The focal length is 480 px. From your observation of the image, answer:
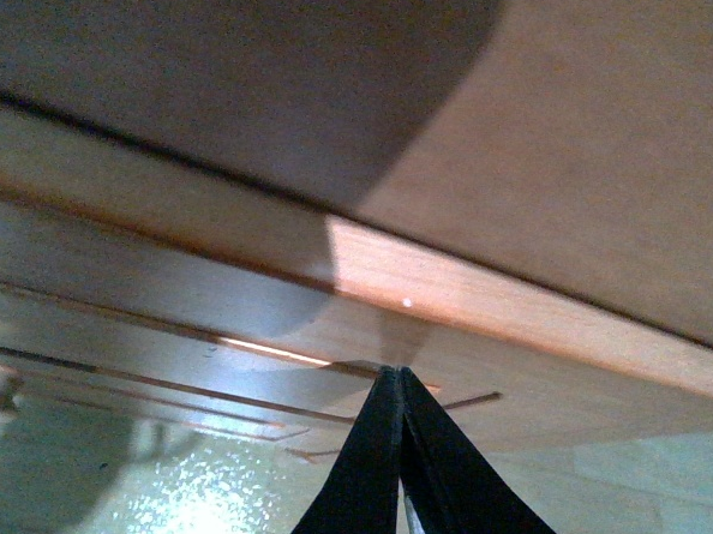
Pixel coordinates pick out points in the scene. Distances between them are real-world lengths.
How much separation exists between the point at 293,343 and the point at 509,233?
4.9cm

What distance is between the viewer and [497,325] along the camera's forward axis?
0.079 metres

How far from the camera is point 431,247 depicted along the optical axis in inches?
2.91

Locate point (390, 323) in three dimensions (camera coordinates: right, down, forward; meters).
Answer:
(0.006, 0.010, 0.081)

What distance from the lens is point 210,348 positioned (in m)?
0.102

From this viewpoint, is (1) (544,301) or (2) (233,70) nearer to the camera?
(2) (233,70)

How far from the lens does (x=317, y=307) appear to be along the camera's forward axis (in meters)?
0.077

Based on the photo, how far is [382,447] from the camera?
74 millimetres

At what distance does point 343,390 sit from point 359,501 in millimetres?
60

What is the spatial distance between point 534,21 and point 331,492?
0.060m

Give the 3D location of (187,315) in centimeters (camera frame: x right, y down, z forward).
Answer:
(-3.1, 0.9, 8.7)

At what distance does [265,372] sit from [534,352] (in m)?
0.063

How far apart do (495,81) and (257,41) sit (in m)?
0.022

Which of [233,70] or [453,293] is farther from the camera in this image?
[453,293]

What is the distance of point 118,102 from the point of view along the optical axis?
0.172ft

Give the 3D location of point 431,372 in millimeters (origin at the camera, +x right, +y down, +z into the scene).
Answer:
(16, 23, 103)

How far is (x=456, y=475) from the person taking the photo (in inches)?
2.70

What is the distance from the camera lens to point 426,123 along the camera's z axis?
5.1 cm

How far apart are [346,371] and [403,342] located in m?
0.025

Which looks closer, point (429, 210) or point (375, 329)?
point (429, 210)

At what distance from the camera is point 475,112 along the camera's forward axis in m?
0.048
